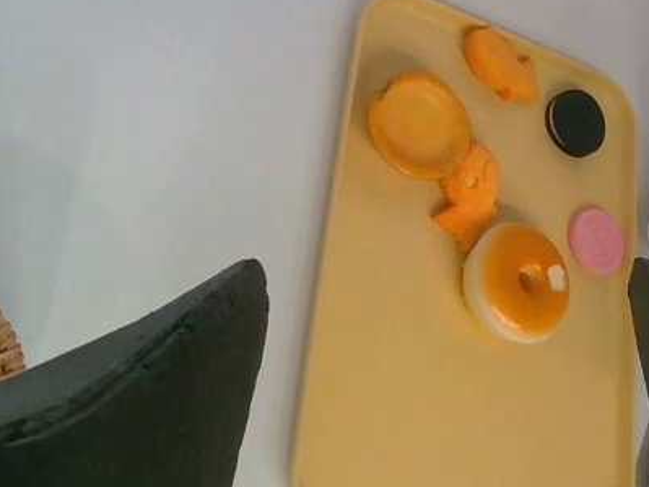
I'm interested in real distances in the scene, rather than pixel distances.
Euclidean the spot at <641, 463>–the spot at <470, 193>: 0.21 m
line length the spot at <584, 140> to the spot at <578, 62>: 0.06 m
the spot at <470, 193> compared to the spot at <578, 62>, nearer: The spot at <470, 193>
